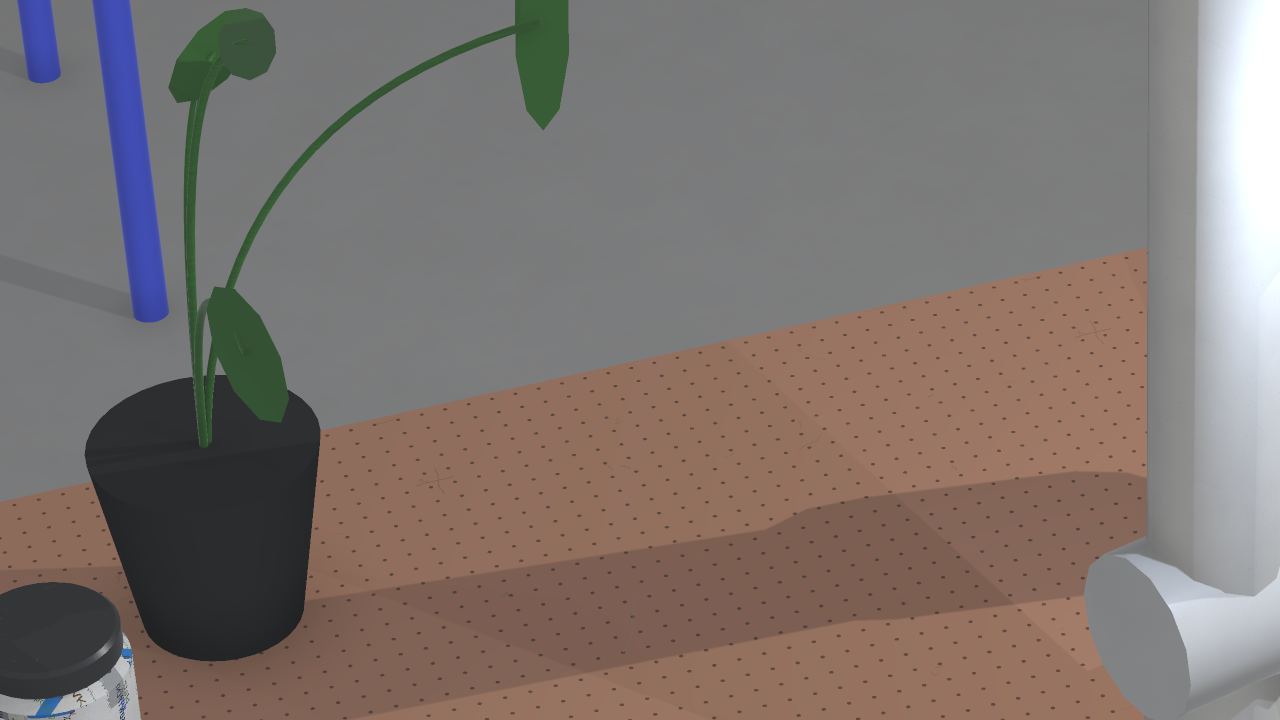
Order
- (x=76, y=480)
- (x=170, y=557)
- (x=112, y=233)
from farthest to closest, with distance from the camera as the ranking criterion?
(x=112, y=233) > (x=76, y=480) > (x=170, y=557)

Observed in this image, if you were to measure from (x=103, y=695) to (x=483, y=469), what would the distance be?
1.055ft

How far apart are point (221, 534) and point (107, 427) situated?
9.0cm

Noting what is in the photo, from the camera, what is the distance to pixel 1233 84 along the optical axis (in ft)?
6.326

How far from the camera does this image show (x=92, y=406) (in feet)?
12.131

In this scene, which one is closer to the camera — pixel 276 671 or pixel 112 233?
pixel 276 671

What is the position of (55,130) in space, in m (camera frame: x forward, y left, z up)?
(4.024, 0.478, 0.188)

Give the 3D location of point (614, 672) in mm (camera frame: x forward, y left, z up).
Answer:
(2318, 12, -147)

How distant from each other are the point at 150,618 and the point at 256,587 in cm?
6.0

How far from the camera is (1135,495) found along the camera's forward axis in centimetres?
241.2

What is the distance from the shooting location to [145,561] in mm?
2303

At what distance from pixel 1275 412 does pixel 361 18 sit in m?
2.198

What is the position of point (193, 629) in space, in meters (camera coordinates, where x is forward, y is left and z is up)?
(2.325, 0.211, -0.127)

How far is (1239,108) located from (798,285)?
6.080 feet

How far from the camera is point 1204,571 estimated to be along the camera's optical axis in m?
2.063

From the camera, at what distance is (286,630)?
2.349 metres

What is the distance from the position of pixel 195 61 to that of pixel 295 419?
0.188m

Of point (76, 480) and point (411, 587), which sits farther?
point (76, 480)

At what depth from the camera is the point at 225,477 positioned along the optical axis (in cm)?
229.1

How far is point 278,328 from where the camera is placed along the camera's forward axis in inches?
148.46

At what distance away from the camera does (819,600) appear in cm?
235.5

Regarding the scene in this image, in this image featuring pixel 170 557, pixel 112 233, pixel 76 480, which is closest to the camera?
pixel 170 557
